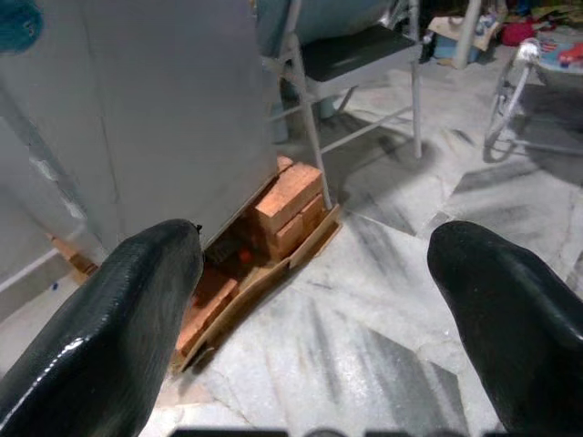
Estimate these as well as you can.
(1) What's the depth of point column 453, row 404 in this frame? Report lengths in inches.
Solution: 29.5 in.
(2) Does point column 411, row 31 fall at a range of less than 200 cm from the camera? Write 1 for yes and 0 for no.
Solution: 1
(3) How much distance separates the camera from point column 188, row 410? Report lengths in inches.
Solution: 30.7 in.
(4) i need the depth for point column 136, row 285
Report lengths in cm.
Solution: 6.6 cm.
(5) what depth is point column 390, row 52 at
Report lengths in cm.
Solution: 98.3 cm.
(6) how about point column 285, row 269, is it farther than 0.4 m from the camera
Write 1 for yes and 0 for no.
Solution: 1
